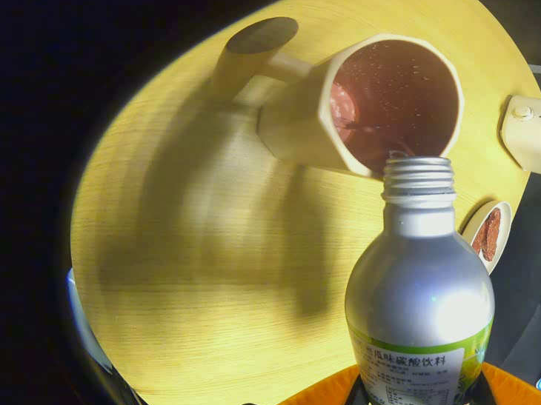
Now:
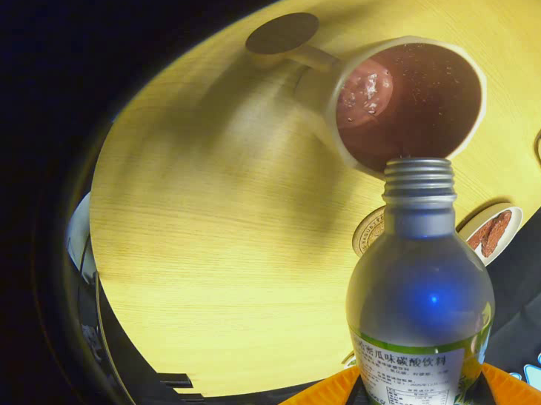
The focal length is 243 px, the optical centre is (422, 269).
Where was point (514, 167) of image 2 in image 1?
[488, 164]
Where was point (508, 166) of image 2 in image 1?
[482, 164]
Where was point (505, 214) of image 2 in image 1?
[495, 212]
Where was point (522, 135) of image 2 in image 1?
[485, 130]
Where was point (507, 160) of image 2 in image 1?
[478, 158]
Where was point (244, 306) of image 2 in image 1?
[272, 371]
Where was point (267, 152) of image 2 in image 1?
[247, 197]
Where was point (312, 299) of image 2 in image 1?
[340, 347]
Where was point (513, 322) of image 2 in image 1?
[538, 313]
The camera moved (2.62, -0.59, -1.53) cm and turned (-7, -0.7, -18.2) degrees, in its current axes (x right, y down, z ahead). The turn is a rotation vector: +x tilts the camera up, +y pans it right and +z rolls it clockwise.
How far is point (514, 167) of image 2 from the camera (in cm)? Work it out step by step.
In image 1: (488, 164)
Lens distortion: too large to triangulate
Estimated depth: about 36.5 cm
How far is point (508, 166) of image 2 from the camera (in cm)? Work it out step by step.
In image 1: (482, 164)
Lens distortion: too large to triangulate
Estimated depth: about 35.3 cm
